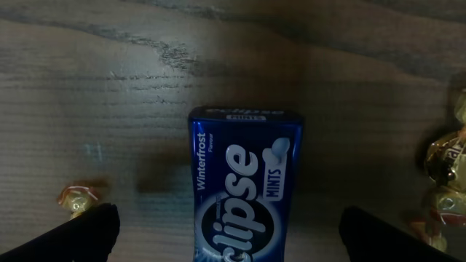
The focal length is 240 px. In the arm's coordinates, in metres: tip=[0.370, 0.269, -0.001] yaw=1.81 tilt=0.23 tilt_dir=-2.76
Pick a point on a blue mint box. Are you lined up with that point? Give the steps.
Blue mint box: at (246, 182)
Going straight down, the gripper lands at: (232, 206)
Error right in the picture ≈ 0.005 m
Error up in the picture ≈ 0.019 m
Picture right, in the arm's axes = (cos(yaw), sin(yaw)) = (cos(1.81), sin(1.81)) = (-0.237, 0.972)
Picture up, in the arm's axes = (-sin(yaw), cos(yaw)) = (-0.972, -0.237)
Move = error right × picture right + error up × picture up = 0.005 × (-0.237, 0.972) + 0.019 × (-0.972, -0.237) = (-0.020, 0.000) m
Target = tip + move = (0.370, 0.269) + (-0.020, 0.000) = (0.350, 0.269) m
Length of the move = √((-0.020)² + 0.000²) = 0.02000 m
Lined up (within 0.02 m)? 0.02000 ≥ 0.02, so no
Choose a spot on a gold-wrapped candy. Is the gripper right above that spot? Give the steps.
Gold-wrapped candy: at (79, 199)
Going straight down, the gripper lands at: (232, 206)
Error right in the picture ≈ -0.070 m
Error up in the picture ≈ -0.004 m
Picture right, in the arm's axes = (cos(yaw), sin(yaw)) = (cos(1.81), sin(1.81)) = (-0.237, 0.972)
Picture up, in the arm's axes = (-sin(yaw), cos(yaw)) = (-0.972, -0.237)
Move = error right × picture right + error up × picture up = -0.070 × (-0.237, 0.972) + (-0.004) × (-0.972, -0.237) = (0.020, -0.067) m
Target = tip + move = (0.370, 0.269) + (0.020, -0.067) = (0.390, 0.202) m
Length of the move = √(0.020² + (-0.067)²) = 0.070 m
Lined up (within 0.02 m)? 0.070 ≥ 0.02, so no
